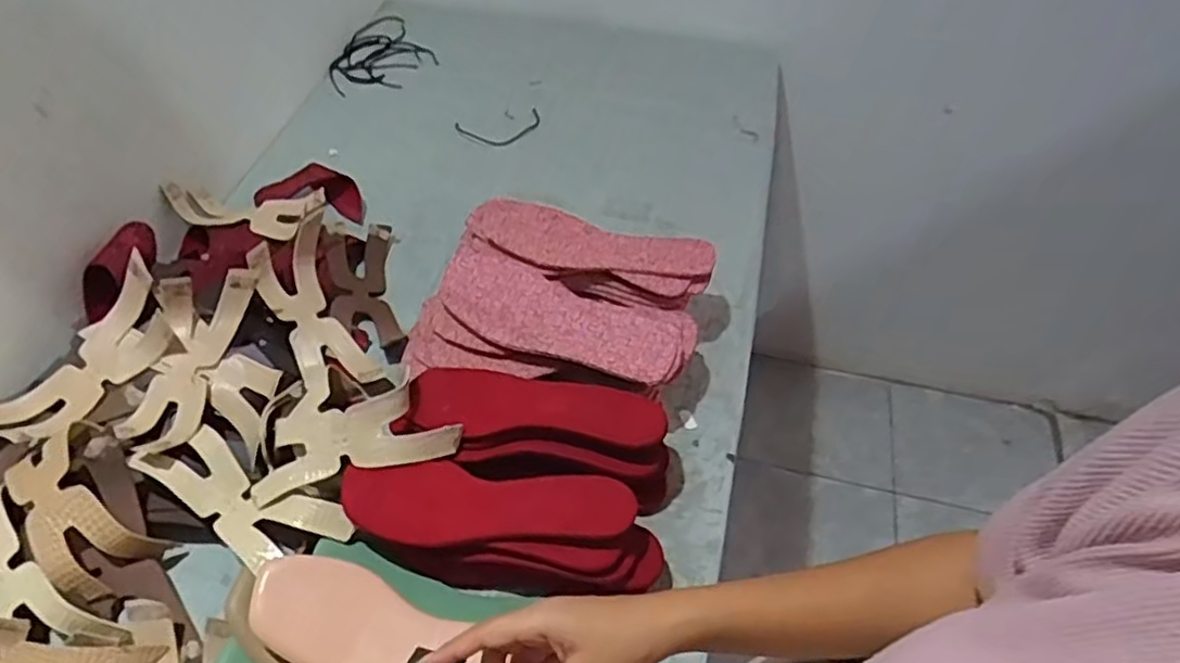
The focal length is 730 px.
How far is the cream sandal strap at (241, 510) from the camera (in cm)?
63.3
